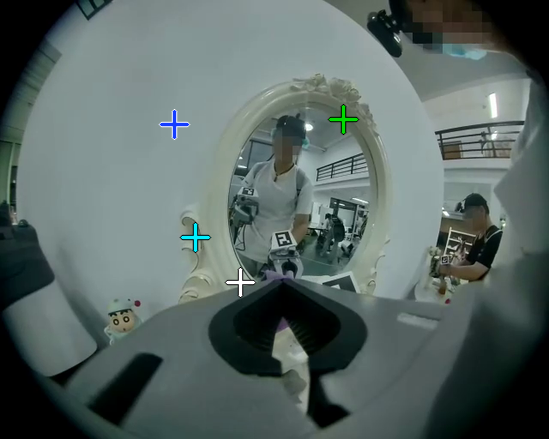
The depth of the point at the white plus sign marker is 267 mm.
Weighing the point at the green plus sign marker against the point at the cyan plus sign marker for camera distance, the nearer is the point at the cyan plus sign marker.
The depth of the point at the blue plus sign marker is 189 mm.
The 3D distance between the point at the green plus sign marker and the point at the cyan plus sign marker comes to 502 mm.
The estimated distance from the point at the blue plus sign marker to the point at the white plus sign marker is 367 mm.
